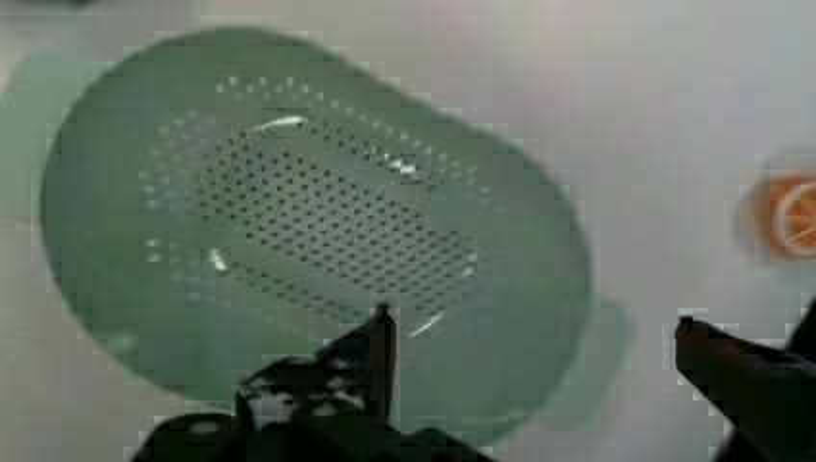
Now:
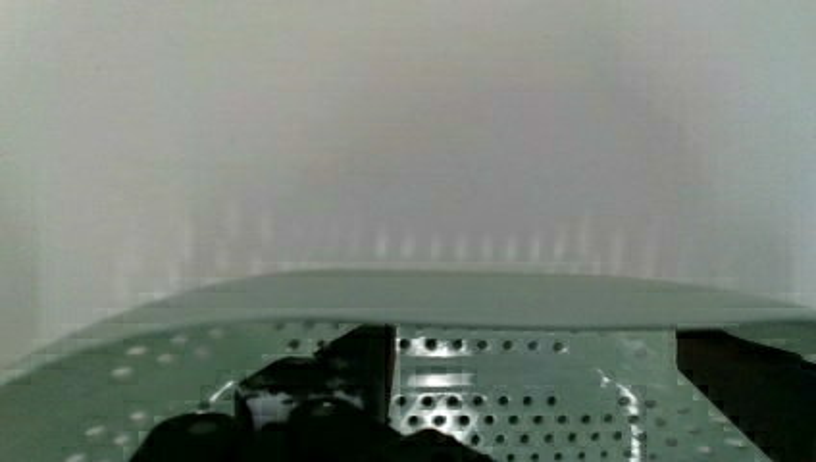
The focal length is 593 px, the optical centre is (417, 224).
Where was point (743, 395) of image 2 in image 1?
on the gripper
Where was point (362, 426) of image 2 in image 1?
on the gripper
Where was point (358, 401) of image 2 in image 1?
on the gripper
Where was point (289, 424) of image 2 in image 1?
on the gripper
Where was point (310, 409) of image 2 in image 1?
on the gripper
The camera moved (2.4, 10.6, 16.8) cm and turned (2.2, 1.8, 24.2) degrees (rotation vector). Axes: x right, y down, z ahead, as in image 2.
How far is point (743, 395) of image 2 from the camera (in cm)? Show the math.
Same point in image 1: it moves with the camera, so can't triangulate
Depth by eye ≈ 13.9 cm
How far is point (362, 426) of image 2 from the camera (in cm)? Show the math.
Same point in image 1: it moves with the camera, so can't triangulate
Depth by eye ≈ 9.8 cm
